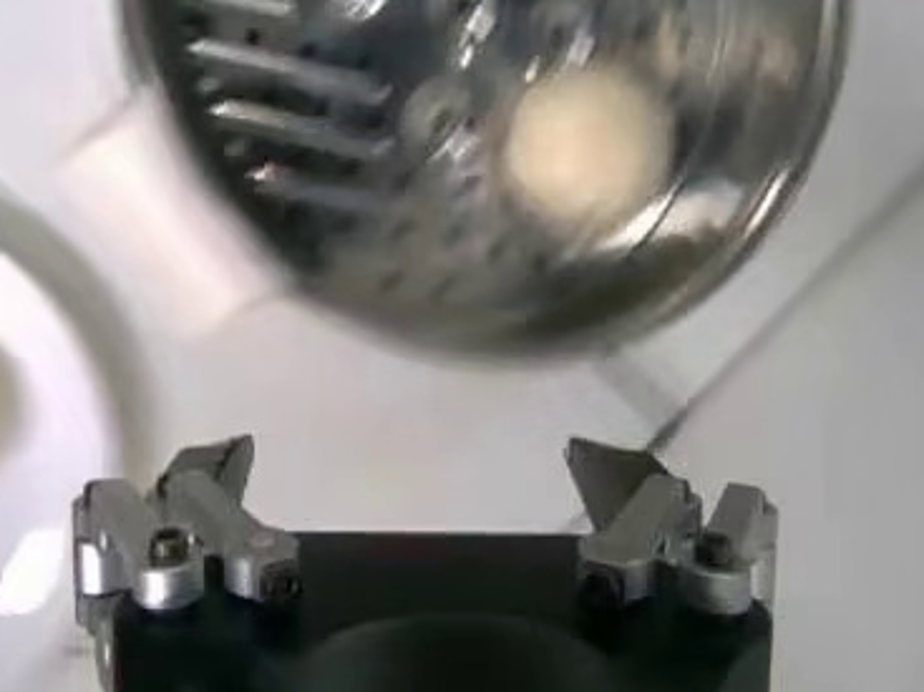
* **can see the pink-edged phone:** no
* **lens-to-steamer at 315,21 distance:** 0.348 m
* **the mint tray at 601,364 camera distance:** no mint tray in view
